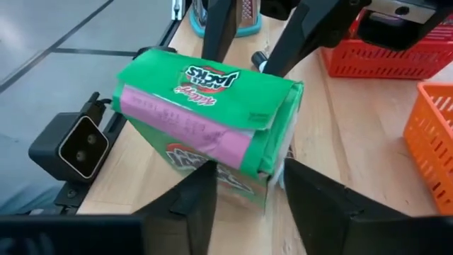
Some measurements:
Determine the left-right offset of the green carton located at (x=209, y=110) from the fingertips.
18 mm to the left.
